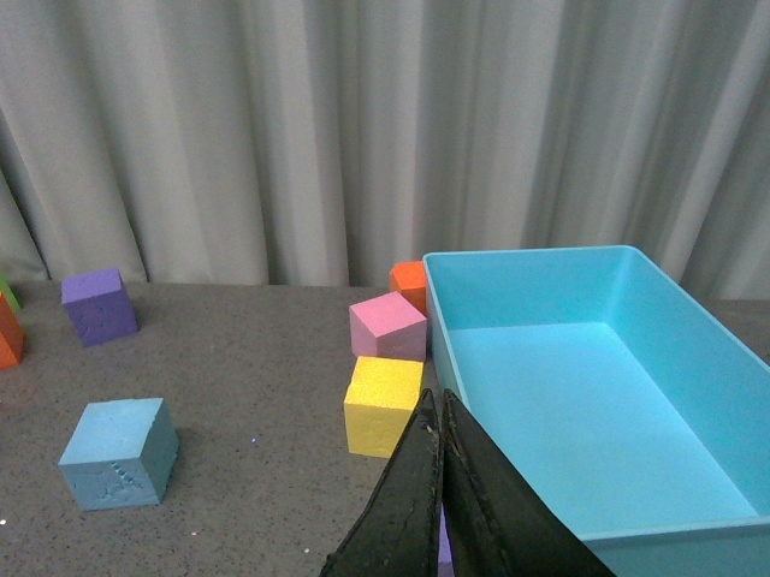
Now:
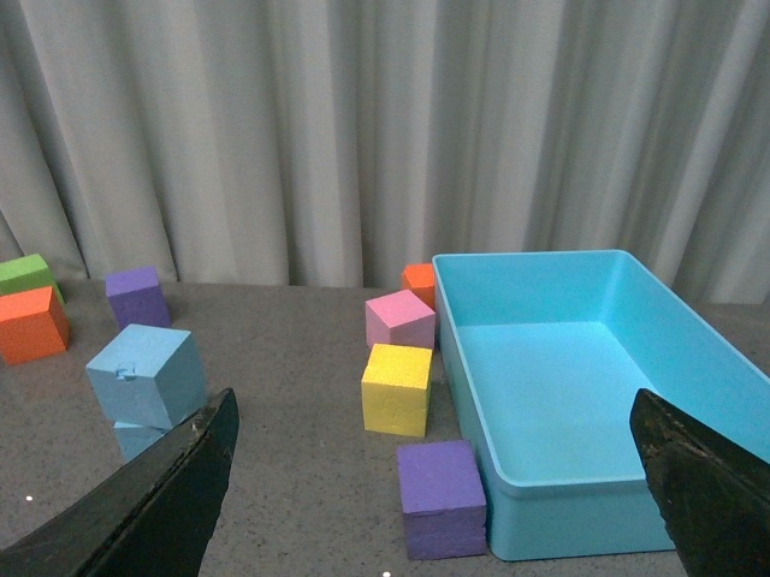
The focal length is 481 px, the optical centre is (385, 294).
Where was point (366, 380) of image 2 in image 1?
[349, 401]
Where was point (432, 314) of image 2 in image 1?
[423, 319]
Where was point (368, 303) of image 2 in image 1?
[353, 308]
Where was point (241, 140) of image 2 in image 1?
[209, 127]
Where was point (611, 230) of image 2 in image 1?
[616, 224]
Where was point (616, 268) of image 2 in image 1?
[623, 265]
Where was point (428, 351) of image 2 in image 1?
[419, 364]
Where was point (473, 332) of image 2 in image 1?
[467, 336]
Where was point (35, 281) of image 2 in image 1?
out of view
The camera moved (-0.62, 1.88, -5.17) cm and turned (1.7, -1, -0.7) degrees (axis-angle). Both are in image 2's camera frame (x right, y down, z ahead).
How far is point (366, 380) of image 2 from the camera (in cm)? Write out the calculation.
Same point in image 1: (349, 401)
Lens distortion: small
With the camera's turn undone = (349, 401) rotated by (-1.7, 1, 0.7) degrees = (356, 416)
Disparity in y = 416 - 380 = 36 px
Pixels from centre = 416 - 294 = 122 px
Depth = (focal length * move down - pixels from centre * move ahead) / disparity = (481 * 1.88 - 122 * (-5.17)) / 36 = (904.28 - (-630.74)) / 36 = 1535.02 / 36 = 42.6 cm
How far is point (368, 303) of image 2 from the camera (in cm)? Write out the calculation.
Same point in image 1: (353, 308)
Lens distortion: small
With the camera's turn undone = (353, 308) rotated by (-1.7, 1, 0.7) degrees = (361, 322)
Disparity in y = 322 - 303 = 19 px
Pixels from centre = 322 - 294 = 28 px
Depth = (focal length * move down - pixels from centre * move ahead) / disparity = (481 * 1.88 - 28 * (-5.17)) / 19 = (904.28 - (-144.76)) / 19 = 1049.04 / 19 = 55.2 cm
